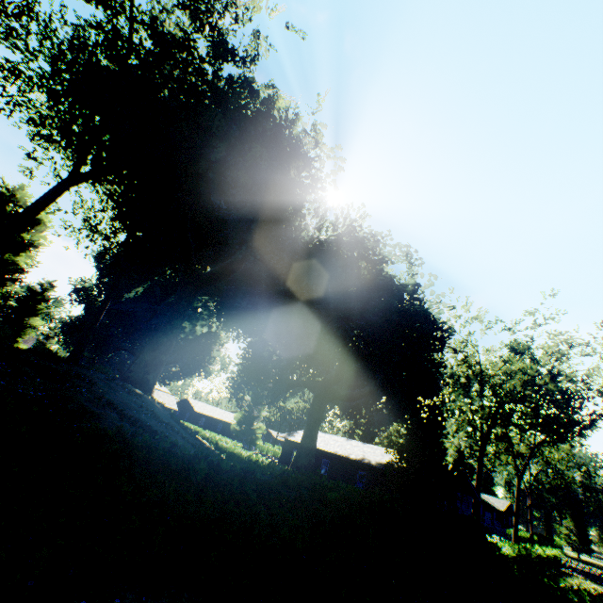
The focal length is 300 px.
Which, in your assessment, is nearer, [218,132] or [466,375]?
[218,132]

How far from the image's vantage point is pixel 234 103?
44.5 ft

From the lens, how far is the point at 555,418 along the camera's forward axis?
1273 inches

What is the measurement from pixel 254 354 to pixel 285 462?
16.1 metres

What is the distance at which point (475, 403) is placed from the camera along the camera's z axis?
3123cm

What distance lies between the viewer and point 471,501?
32.9 meters

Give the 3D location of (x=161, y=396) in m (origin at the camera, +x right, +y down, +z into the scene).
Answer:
(-27.81, 18.82, 59.94)

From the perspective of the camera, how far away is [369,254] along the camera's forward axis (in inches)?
952

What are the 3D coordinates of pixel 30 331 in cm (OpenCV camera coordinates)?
(-4346, 476, 4838)

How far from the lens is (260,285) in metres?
26.1

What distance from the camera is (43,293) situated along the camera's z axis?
48.5m

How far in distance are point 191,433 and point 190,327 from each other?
1809 centimetres

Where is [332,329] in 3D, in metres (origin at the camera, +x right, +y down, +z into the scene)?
(2.92, 2.65, 28.73)

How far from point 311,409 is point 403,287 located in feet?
51.7

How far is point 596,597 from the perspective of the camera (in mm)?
13516

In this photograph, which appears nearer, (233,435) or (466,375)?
(466,375)

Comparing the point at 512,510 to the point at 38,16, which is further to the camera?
the point at 512,510

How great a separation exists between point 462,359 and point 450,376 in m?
6.09

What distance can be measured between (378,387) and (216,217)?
77.7 feet

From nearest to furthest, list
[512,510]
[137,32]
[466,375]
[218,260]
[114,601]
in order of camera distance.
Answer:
[114,601] < [137,32] < [218,260] < [466,375] < [512,510]

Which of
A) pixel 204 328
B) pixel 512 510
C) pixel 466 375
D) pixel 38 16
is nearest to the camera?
pixel 38 16

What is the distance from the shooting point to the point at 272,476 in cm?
696

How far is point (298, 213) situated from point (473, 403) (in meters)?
26.1
